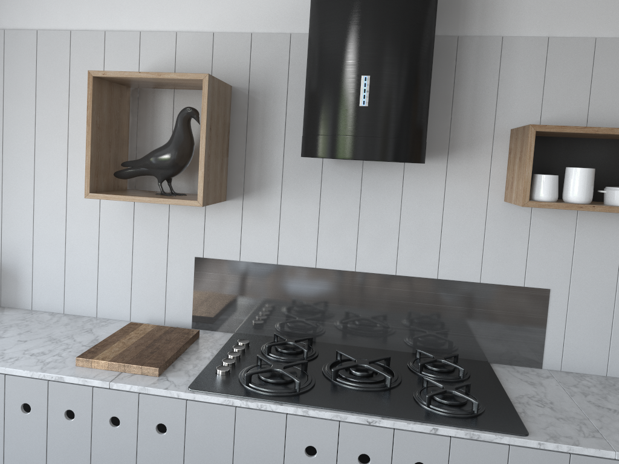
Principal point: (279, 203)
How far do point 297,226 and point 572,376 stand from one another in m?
1.12

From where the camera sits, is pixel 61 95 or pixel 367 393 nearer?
pixel 367 393

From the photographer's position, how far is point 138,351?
1.83m

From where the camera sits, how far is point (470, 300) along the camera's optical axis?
6.51ft

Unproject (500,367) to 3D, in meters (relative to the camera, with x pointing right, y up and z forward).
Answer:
(0.81, -0.60, 1.95)

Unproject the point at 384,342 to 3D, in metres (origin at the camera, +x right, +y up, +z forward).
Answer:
(0.41, -0.53, 2.05)

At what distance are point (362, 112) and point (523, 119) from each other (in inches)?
27.4

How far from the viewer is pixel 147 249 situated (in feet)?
7.22

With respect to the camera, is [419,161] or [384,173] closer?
[419,161]

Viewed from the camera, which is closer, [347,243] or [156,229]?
[347,243]

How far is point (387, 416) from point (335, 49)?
1.09 meters

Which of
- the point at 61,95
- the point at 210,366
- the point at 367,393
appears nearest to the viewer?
the point at 367,393

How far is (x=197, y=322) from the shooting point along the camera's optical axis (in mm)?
2186

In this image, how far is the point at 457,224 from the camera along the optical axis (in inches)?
77.7

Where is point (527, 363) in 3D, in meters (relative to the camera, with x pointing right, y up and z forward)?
(0.92, -0.59, 1.96)

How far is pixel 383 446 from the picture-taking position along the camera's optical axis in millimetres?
1506

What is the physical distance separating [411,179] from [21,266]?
66.2 inches

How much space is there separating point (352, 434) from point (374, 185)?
891 mm

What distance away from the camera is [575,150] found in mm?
1881

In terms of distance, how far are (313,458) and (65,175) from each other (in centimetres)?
149

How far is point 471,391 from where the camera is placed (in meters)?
1.71

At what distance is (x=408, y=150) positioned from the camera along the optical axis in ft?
5.37

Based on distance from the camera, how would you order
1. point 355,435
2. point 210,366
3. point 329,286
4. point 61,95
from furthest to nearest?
1. point 61,95
2. point 329,286
3. point 210,366
4. point 355,435
